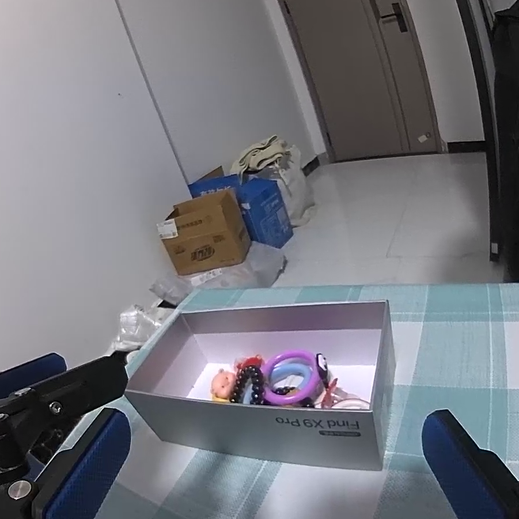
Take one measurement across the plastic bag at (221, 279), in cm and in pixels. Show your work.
Actual size ≈ 46.4 cm
Endpoints: (165, 301), (284, 255)
Size in pixels = √((284 − 165)² + (301 − 255)²) = 128 px
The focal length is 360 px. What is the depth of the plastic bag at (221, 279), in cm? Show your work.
Distance from the camera = focal length × actual size / size in pixels = 360 × 46.4 / 128 = 130.5 cm
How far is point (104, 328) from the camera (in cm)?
108.5
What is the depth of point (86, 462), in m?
0.07
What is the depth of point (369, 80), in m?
1.98
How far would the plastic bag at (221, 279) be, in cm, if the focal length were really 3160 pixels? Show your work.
Distance from the camera = focal length × actual size / size in pixels = 3160 × 46.4 / 128 = 1145.5 cm
